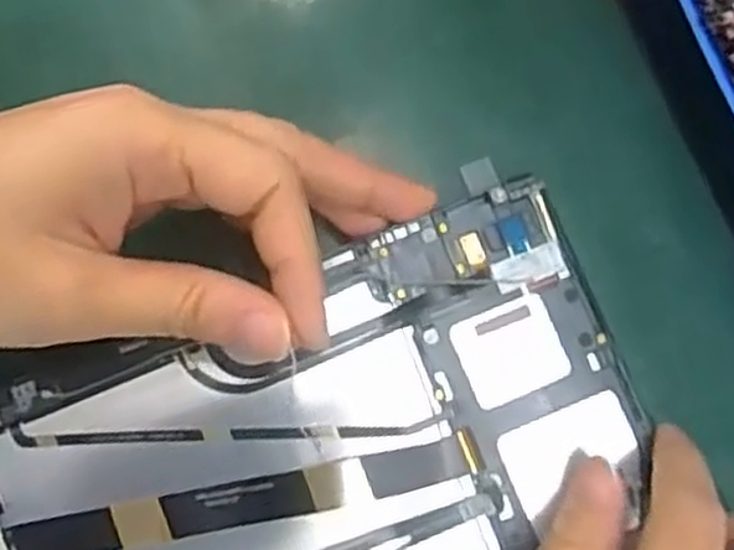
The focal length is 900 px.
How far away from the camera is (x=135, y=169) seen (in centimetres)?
23.1

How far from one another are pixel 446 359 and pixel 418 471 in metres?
0.04

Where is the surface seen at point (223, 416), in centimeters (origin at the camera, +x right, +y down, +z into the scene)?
(-4.6, 4.5, 29.2)

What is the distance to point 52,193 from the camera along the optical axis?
0.23m

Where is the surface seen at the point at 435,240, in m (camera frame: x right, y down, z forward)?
(0.023, -0.012, 0.296)

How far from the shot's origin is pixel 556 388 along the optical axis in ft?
0.96

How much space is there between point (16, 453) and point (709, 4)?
0.869ft

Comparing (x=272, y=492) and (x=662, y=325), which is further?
(x=662, y=325)

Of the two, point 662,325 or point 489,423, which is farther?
point 662,325

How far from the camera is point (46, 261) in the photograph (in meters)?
0.23

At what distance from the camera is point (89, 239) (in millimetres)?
238

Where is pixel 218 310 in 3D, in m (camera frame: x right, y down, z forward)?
(-0.040, 0.009, 0.247)

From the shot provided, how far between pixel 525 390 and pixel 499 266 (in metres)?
0.04

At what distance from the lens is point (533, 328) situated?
29.5cm

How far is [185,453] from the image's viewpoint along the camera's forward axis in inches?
11.44

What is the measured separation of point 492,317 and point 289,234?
0.08 meters

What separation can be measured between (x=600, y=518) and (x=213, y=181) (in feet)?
0.48

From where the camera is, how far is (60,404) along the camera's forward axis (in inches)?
11.46

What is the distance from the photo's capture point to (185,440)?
0.29 m

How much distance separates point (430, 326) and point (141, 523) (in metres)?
0.11
